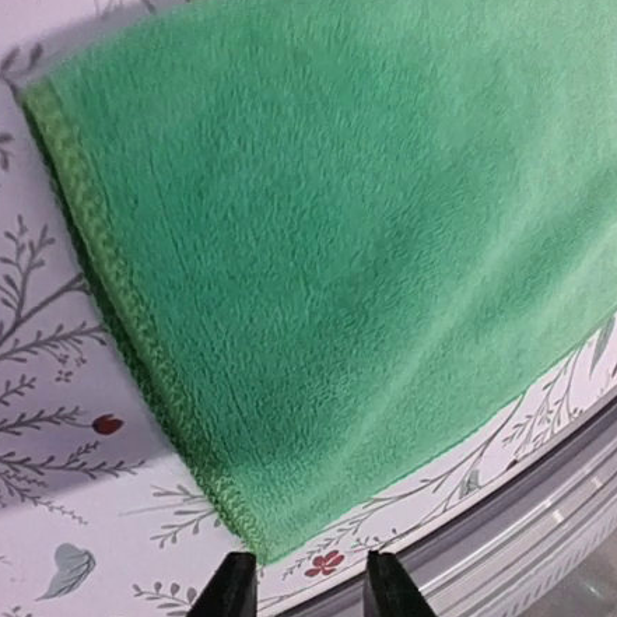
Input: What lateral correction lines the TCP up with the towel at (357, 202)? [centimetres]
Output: 1.3 centimetres right
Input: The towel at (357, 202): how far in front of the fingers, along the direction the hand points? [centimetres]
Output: 5.6 centimetres
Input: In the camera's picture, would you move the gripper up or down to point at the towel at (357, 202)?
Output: Up
